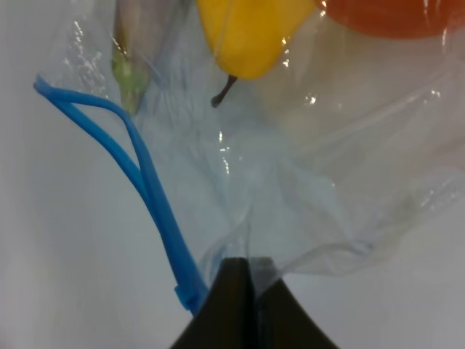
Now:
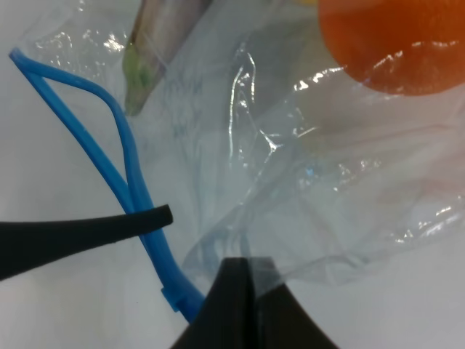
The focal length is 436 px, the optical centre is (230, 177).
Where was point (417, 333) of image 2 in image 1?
[434, 308]
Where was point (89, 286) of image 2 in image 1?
[94, 289]
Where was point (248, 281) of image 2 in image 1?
on the gripper
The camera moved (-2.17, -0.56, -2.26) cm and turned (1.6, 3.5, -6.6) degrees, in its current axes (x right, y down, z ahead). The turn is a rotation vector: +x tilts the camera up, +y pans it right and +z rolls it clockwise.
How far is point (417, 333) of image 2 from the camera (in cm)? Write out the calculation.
In image 1: (434, 308)
Lens distortion: small
With the camera's turn undone = (434, 308) rotated by (-1.6, -3.5, 6.6) degrees = (388, 339)
Disparity in x = 388 − 417 = -29 px
Pixels from centre = 388 − 230 = 158 px
Depth = (focal length × move right − pixels from centre × move ahead) / disparity = (436 × (-2.17) − 158 × (-2.26)) / (-29) = (-946.12 − (-357.08)) / (-29) = -589.04 / (-29) = 20.3 cm
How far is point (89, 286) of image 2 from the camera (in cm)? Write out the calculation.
In image 1: (94, 289)
Lens distortion: small
With the camera's turn undone = (94, 289) rotated by (-1.6, -3.5, 6.6) degrees = (50, 286)
Disparity in x = 50 − 89 = -39 px
Pixels from centre = 50 − 230 = -180 px
Depth = (focal length × move right − pixels from centre × move ahead) / disparity = (436 × (-2.17) − (-180) × (-2.26)) / (-39) = (-946.12 − 406.8) / (-39) = -1352.92 / (-39) = 34.7 cm
